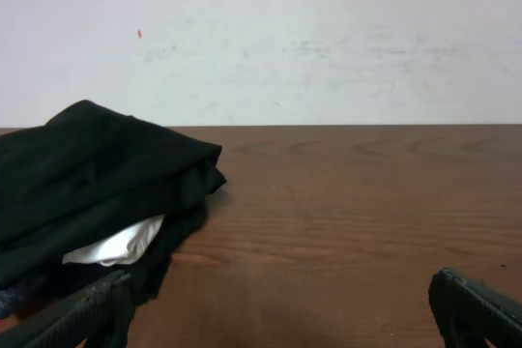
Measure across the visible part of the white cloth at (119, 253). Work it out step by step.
Real size ~ 2.5 cm
Edges: (112, 236), (124, 264)
Size in the image = sqrt((124 - 112)**2 + (264 - 236)**2) = 30 px
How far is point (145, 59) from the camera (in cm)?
55.6
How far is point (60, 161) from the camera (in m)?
0.273
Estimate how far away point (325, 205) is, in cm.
40.0
